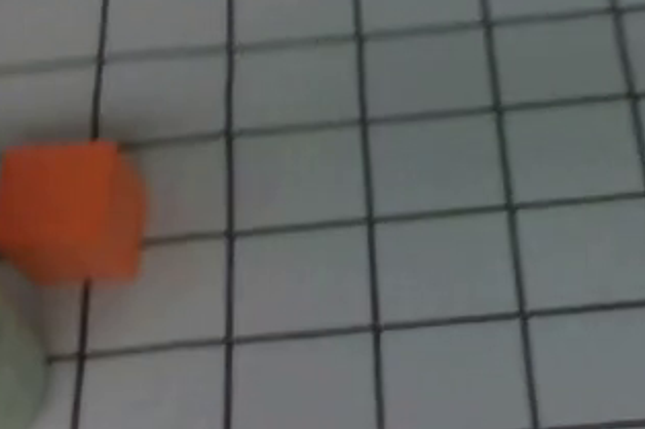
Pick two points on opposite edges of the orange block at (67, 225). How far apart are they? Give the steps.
Physical span ~ 4.5 cm
Opposite edges: (67, 144), (67, 280)
Span in the image = 280 - 144 = 136 px
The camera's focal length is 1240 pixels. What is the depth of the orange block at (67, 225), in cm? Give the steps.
Distance from the camera = focal length * physical span / span in the image = 1240 * 4.5 / 136 = 41.0 cm
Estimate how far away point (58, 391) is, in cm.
40.6
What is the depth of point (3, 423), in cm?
38.5
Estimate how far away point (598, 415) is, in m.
0.39
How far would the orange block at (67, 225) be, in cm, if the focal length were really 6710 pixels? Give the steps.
Distance from the camera = focal length * physical span / span in the image = 6710 * 4.5 / 136 = 222.0 cm
